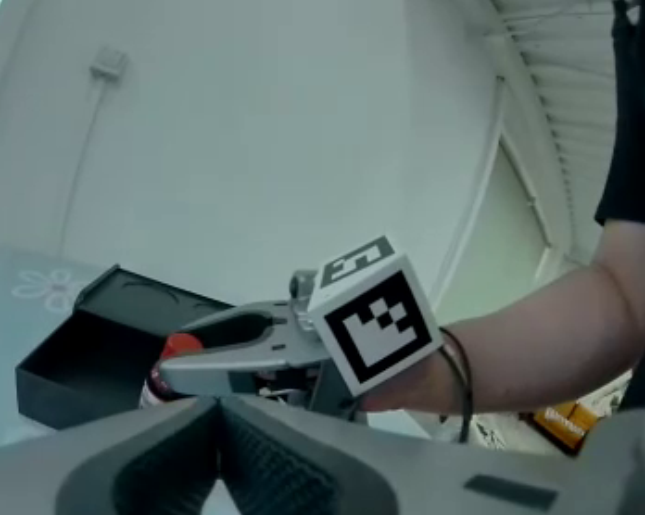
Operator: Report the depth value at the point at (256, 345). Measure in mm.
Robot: 188 mm
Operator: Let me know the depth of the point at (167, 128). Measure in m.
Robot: 0.673 m
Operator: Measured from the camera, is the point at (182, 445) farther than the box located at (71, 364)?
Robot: No
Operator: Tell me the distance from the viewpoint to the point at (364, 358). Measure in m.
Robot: 0.165 m
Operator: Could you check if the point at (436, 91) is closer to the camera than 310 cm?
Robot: Yes
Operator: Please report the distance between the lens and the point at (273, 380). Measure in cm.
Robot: 18.1 cm
